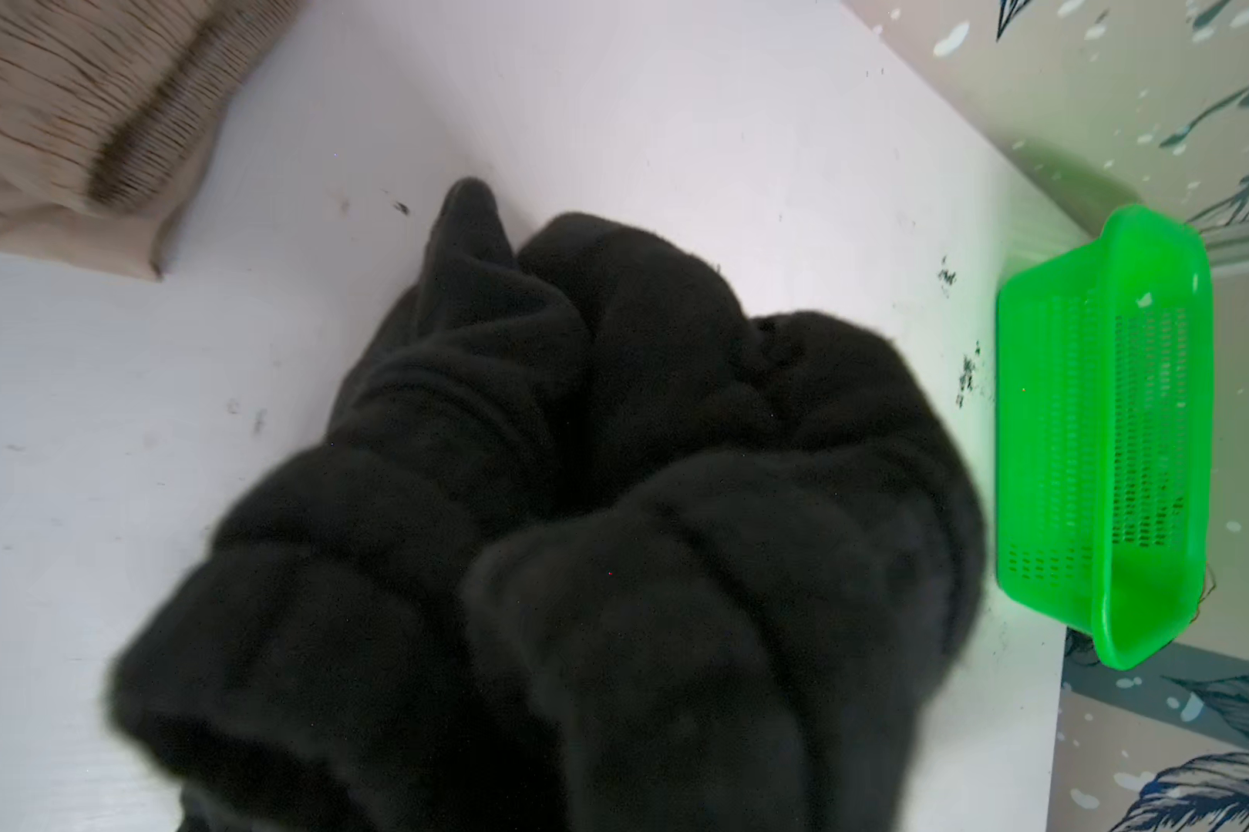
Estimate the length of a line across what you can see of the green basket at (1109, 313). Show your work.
Physical span ≈ 33.4 cm
Edge pixels: (1104, 228), (1104, 662)
Span in the image = 662 − 228 = 434 px
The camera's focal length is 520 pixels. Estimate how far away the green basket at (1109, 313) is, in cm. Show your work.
Distance from the camera = focal length × physical span / span in the image = 520 × 33.4 / 434 = 40.0 cm
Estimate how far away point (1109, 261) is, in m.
0.417
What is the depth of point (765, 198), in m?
0.356
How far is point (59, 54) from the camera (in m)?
0.157
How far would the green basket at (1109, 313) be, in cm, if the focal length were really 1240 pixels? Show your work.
Distance from the camera = focal length × physical span / span in the image = 1240 × 33.4 / 434 = 95.4 cm
